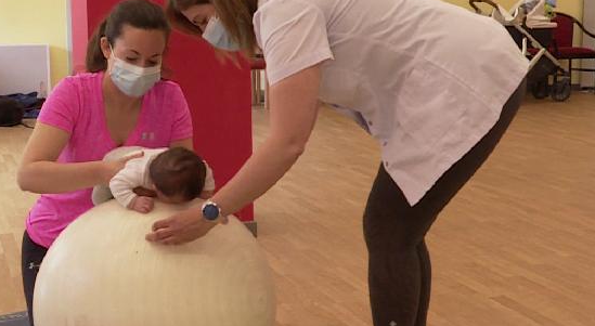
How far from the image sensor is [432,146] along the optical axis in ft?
7.70

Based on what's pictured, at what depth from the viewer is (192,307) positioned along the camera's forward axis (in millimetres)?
2296

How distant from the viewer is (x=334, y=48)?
7.56 feet

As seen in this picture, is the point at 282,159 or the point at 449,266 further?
the point at 449,266

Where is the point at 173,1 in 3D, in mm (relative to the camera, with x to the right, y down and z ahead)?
(-271, -353, 2277)

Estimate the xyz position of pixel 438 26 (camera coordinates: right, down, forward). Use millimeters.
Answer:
(318, -308, 2358)

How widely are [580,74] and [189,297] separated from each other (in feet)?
34.0

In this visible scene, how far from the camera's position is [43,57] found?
33.5 feet

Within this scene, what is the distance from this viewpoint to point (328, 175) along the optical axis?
648 centimetres

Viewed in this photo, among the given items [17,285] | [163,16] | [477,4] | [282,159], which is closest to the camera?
[282,159]

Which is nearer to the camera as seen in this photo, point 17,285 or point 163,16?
point 163,16

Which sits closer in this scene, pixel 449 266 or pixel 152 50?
pixel 152 50

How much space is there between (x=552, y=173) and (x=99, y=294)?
14.9 ft

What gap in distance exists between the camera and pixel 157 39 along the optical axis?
8.46 feet

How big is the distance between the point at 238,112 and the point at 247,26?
244cm

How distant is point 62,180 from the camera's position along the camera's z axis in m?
2.53

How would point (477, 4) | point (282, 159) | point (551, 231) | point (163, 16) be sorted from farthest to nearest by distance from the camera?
point (477, 4) → point (551, 231) → point (163, 16) → point (282, 159)

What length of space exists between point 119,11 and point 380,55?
695 mm

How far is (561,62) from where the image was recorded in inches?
460

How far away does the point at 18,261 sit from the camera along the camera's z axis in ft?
14.3

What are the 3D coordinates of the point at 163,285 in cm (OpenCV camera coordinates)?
(-30, 27, 229)

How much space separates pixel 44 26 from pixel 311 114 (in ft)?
28.8

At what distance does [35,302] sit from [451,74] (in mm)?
1111
